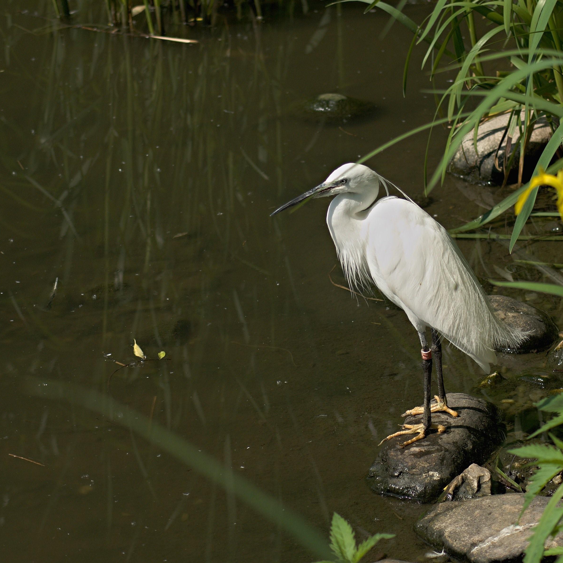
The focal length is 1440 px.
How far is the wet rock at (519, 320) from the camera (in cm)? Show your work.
Edge pixels: (488, 295), (557, 337)
Physical size: about 39.7 cm
Apparent size = sqrt((557 - 488)^2 + (337 - 295)^2) = 81 px
Depth = focal length * physical size / apparent size = 1440 * 39.7 / 81 = 705.8 cm
